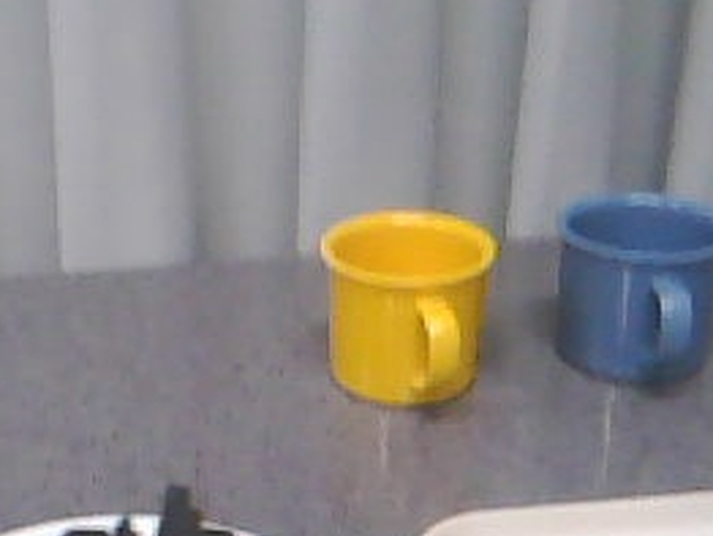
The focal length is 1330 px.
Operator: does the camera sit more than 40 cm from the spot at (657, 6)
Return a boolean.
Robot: True
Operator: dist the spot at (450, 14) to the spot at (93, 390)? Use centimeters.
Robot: 28.3 cm
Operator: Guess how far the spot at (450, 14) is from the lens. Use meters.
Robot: 0.740 m
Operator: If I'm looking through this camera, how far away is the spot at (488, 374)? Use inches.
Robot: 25.5 in
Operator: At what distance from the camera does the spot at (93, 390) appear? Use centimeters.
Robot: 63.1 cm
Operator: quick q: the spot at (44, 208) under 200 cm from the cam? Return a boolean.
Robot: True
